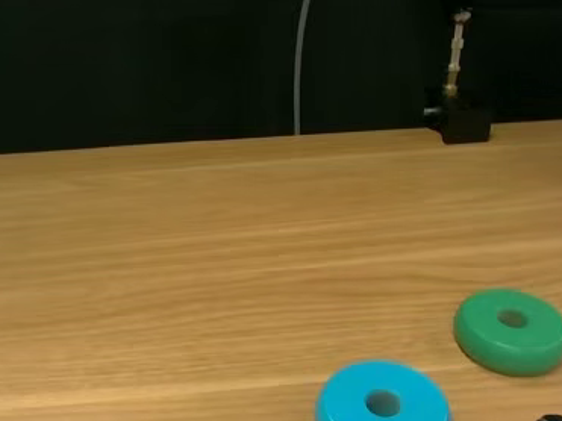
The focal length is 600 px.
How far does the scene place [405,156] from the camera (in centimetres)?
57.2

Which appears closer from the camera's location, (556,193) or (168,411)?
(168,411)

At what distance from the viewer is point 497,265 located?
408 mm

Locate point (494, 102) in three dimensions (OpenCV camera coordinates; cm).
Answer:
(26.2, -13.3, 75.7)

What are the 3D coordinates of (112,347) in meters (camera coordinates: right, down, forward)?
(-0.096, 0.079, 0.330)

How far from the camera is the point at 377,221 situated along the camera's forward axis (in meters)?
0.461

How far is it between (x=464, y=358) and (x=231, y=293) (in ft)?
0.473

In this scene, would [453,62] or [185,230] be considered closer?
[185,230]

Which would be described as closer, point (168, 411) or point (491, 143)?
point (168, 411)

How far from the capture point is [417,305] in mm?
369

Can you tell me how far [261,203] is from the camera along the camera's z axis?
0.489 meters

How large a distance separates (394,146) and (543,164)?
0.438 feet

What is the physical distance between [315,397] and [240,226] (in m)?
0.183

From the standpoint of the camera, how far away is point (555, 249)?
1.405 feet

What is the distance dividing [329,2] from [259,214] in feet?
1.005

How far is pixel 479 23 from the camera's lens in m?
0.713

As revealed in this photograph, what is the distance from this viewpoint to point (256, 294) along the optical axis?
0.377 metres

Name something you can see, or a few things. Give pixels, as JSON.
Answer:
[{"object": "dark green ring", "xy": [490, 336]}]
